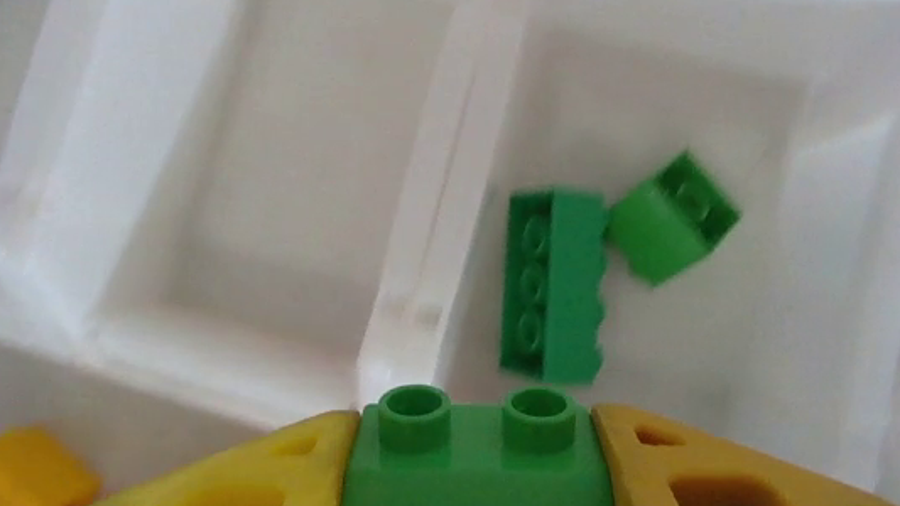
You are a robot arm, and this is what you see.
Question: Is the strip of image to the left of the green lego @ [676, 218] narrower than the strip to its right?
Answer: no

Question: Suppose the green lego @ [676, 218] gets nudged to the left in the picture; would it end up more centred?
Answer: yes

